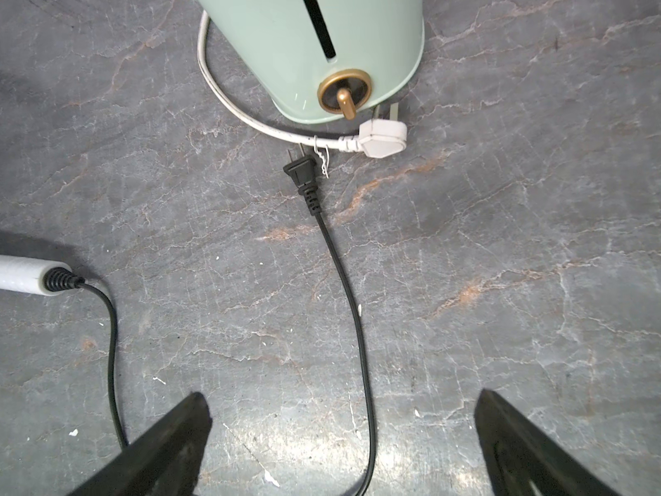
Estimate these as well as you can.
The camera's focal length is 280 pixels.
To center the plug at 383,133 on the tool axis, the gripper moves 3 cm to the right and 7 cm up.
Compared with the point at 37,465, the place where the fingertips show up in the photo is higher.
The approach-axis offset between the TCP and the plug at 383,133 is 16 cm.
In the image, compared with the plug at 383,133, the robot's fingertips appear lower.
